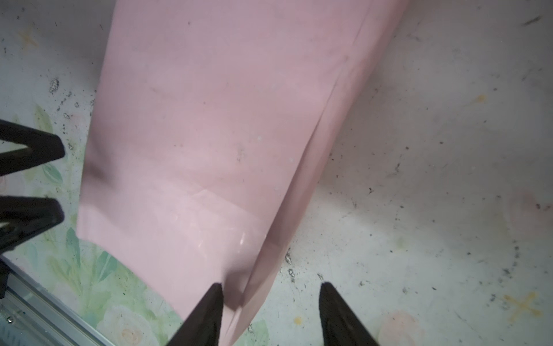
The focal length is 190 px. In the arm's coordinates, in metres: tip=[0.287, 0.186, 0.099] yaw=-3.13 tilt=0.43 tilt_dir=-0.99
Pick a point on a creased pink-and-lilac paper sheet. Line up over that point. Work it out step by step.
Creased pink-and-lilac paper sheet: at (231, 83)
Going straight down, the gripper lands at: (292, 230)
Gap right in the image ≈ -0.020 m
Gap up in the image ≈ 0.095 m
Image right, in the arm's axes = (cos(yaw), sin(yaw)) = (cos(-3.13), sin(-3.13)) = (-1.000, -0.012)
Image up, in the arm's axes = (-sin(yaw), cos(yaw)) = (0.012, -1.000)
Move = gap right × image right + gap up × image up = -0.020 × (-1.000, -0.012) + 0.095 × (0.012, -1.000) = (0.021, -0.095) m
Target = tip + move = (0.287, 0.186) + (0.021, -0.095) = (0.308, 0.091) m
Length of the move = √(0.021² + (-0.095)²) = 0.097 m
Lined up before the move (within 0.02 m)? 0.097 ≥ 0.02, so no
